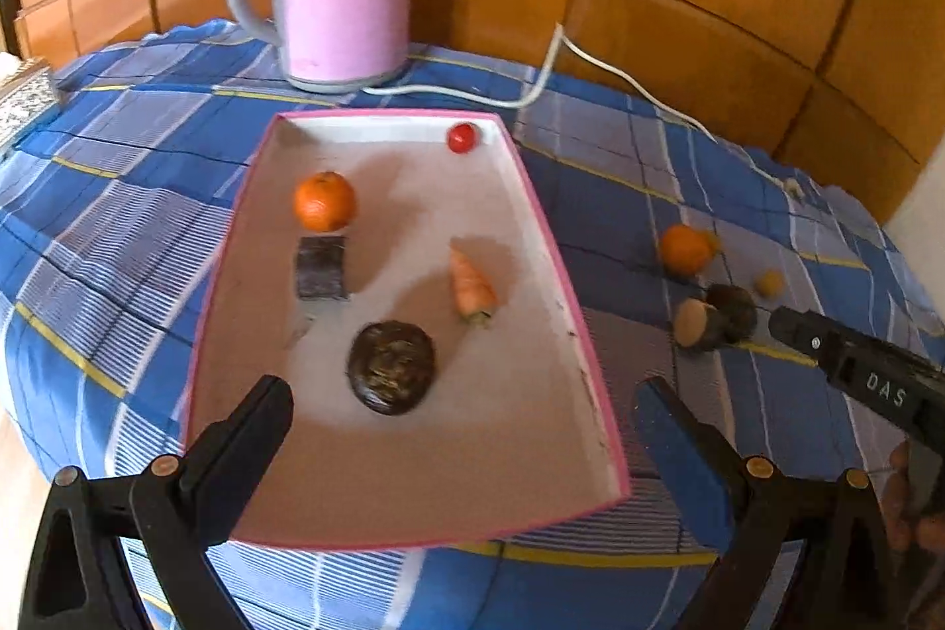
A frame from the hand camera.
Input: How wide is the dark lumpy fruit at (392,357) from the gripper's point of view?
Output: about 0.040 metres
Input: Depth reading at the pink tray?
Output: about 0.180 metres
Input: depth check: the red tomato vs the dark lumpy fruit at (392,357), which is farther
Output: the red tomato
